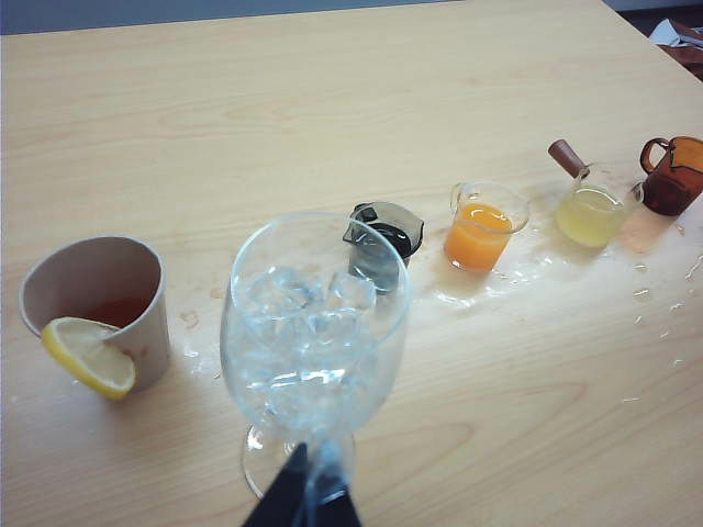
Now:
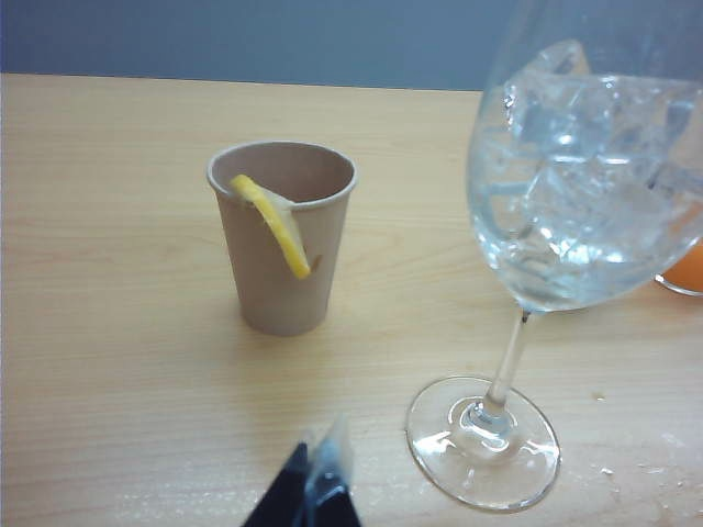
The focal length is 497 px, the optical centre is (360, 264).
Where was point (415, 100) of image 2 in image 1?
[252, 36]
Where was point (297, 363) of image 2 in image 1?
[149, 418]
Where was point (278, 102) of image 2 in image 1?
[97, 62]
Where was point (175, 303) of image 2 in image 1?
[29, 376]
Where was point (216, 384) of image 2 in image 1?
[82, 455]
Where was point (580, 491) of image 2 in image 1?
[367, 480]
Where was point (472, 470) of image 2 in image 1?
hidden
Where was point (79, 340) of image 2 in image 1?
out of view
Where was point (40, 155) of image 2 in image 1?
out of view
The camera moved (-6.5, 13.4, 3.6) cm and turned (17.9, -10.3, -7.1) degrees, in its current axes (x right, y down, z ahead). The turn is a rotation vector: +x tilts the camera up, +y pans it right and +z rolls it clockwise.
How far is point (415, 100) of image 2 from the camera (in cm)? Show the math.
In image 1: (252, 36)
Lens distortion: small
With the camera's turn undone = (252, 36) rotated by (-17.9, 10.3, 7.1) degrees = (366, 203)
Shift in y = 203 − 100 = 103 px
Pixels from centre = 203 − 264 = -61 px
Depth = (focal length × move down − pixels from centre × move ahead) ÷ shift = (497 × 13.4 − (-61) × 3.6) ÷ 103 = (6659.8 − (-219.6)) ÷ 103 = 6879.4 ÷ 103 = 66.8 cm
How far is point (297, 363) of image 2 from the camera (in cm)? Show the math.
In image 1: (149, 418)
Lens distortion: small
With the camera's turn undone = (149, 418) rotated by (-17.9, 10.3, 7.1) degrees = (197, 569)
Shift in y = 569 − 363 = 206 px
Pixels from centre = 569 − 264 = 305 px
Depth = (focal length × move down − pixels from centre × move ahead) ÷ shift = (497 × 13.4 − 305 × 3.6) ÷ 206 = (6659.8 − 1098) ÷ 206 = 5561.8 ÷ 206 = 27.0 cm
